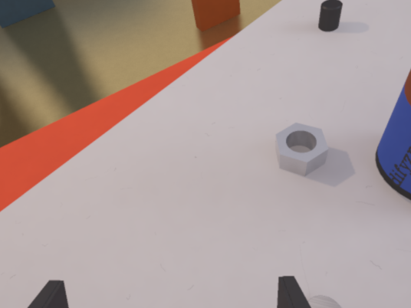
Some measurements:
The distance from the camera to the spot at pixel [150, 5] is 2398 millimeters.
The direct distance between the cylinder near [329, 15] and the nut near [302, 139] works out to 155 millimeters.
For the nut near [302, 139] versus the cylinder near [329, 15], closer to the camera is the nut.
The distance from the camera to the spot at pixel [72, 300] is 190 millimeters.
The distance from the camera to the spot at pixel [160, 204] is 224 millimeters.
